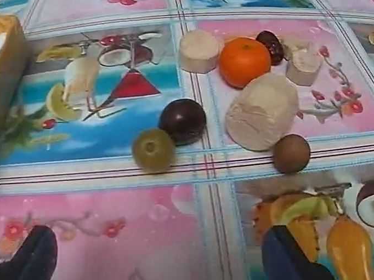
[request] How wide must the gripper open to fit around the big pale chunk at 263,112? A rough figure will do. Answer in a sentence.
[reply] That'd be about 3 cm.
[request] For this image, determine the depth of the big pale chunk at 263,112. A rough figure will do. Tell me briefly.
[reply] Around 17 cm.
